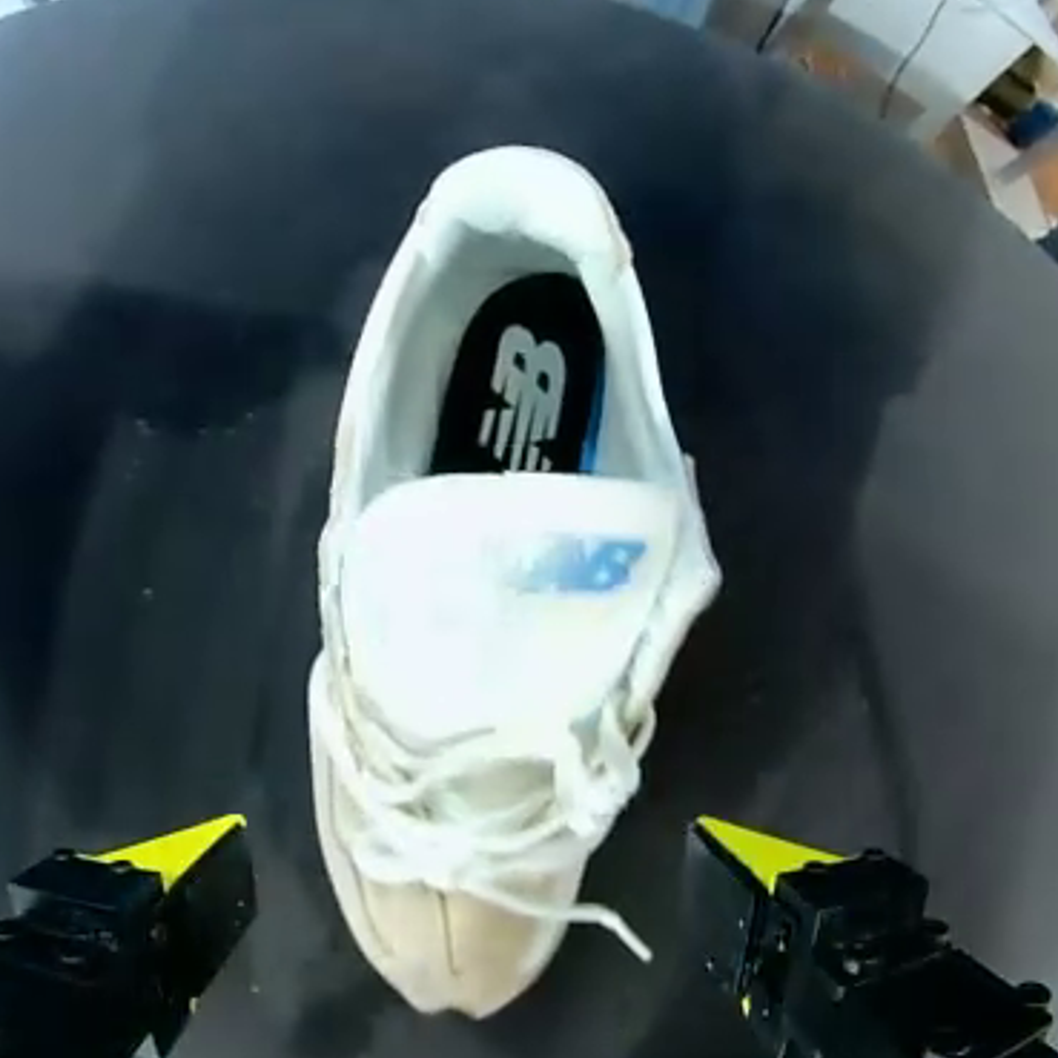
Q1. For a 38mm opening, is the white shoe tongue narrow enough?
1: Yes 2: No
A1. 2: No

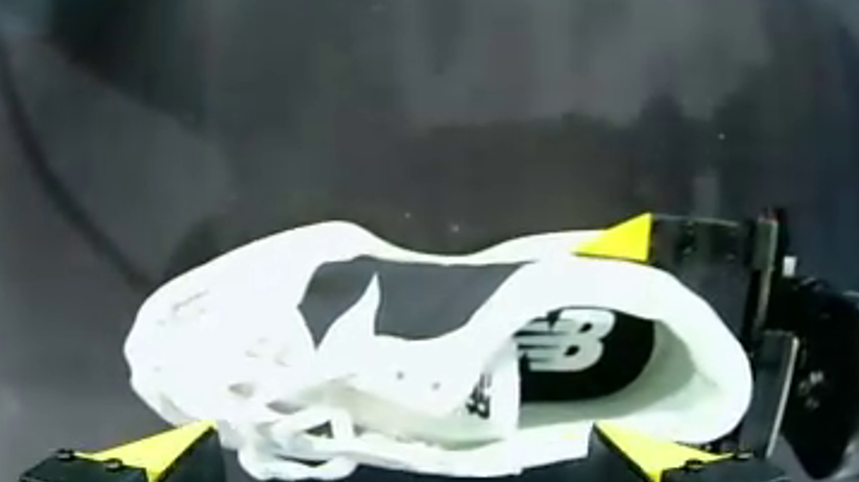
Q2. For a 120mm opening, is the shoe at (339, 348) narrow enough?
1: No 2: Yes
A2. 2: Yes

